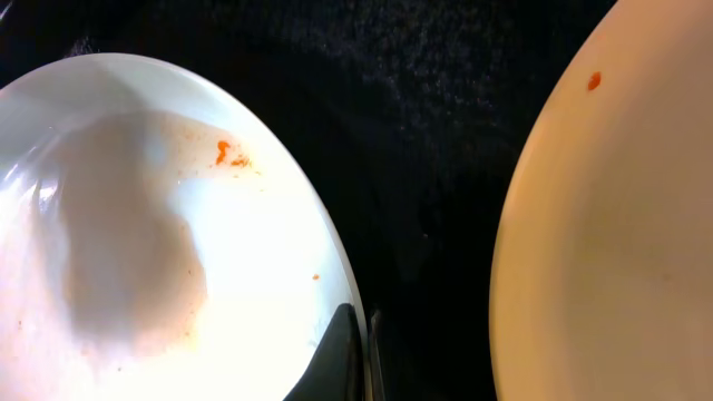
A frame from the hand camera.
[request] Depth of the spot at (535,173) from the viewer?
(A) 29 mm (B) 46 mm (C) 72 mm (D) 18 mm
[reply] (C)
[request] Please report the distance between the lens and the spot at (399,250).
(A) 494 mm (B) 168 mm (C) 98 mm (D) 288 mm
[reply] (C)
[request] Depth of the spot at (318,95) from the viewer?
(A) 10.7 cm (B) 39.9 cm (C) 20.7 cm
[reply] (A)
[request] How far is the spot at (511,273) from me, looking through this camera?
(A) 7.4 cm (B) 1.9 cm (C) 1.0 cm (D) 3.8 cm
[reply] (A)
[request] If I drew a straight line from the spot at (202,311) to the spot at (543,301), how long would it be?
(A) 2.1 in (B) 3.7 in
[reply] (B)
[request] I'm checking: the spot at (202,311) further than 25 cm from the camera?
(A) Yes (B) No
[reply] (B)
